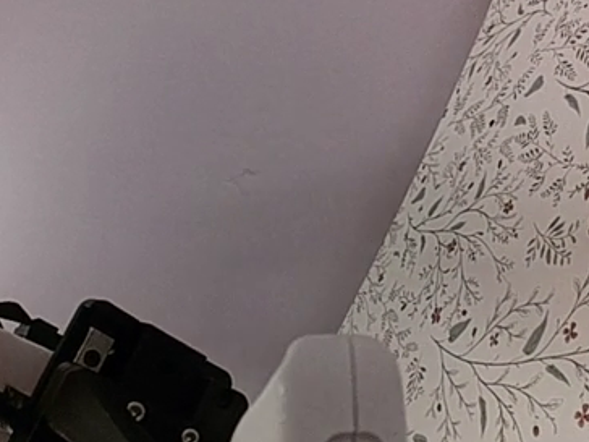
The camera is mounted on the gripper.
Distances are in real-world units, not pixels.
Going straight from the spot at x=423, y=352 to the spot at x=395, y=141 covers 14.1 in.
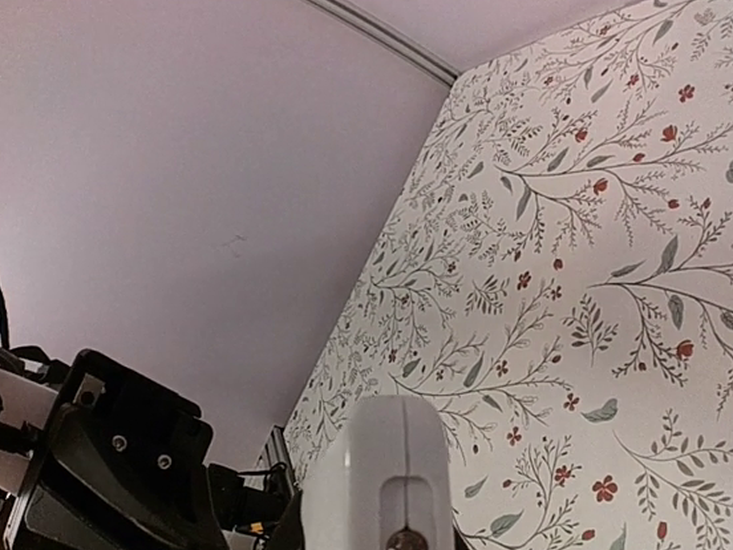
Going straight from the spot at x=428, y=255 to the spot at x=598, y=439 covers 13.6 in.
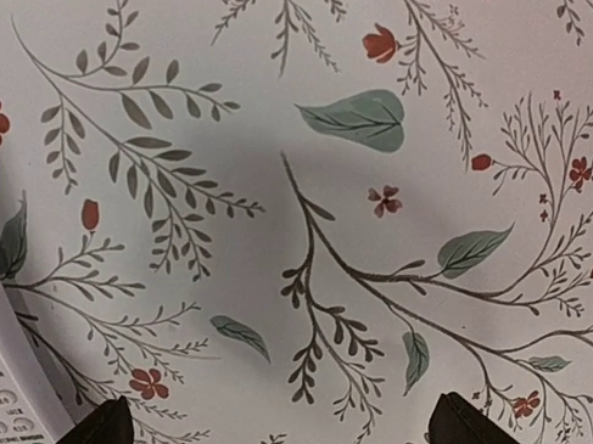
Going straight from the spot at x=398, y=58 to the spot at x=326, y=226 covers 2.3 in.
